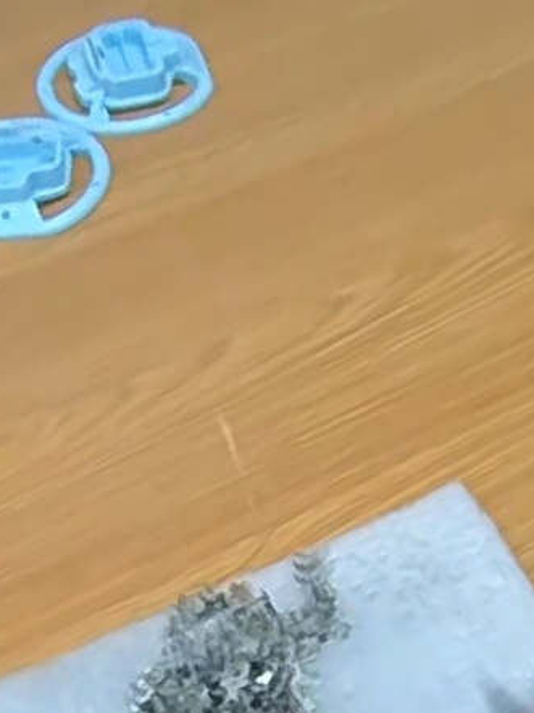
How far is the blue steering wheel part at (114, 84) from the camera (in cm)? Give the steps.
Edge pixels: (39, 99), (206, 58)
True span: about 10.0 cm
Span in the image = sqrt((206 - 39)^2 + (99 - 58)^2) = 172 px
Focal length: about 1000 px
Depth = focal length * true span / span in the image = 1000 * 10.0 / 172 = 58.1 cm
